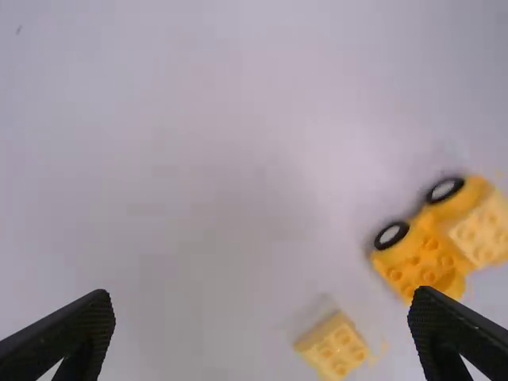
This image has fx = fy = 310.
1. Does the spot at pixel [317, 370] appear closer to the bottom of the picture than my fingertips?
yes
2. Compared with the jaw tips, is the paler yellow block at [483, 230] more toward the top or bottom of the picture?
top
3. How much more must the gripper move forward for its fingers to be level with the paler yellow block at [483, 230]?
roughly 9.1 cm
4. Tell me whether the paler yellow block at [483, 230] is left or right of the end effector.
right
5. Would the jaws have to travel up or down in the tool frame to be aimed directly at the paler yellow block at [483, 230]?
down
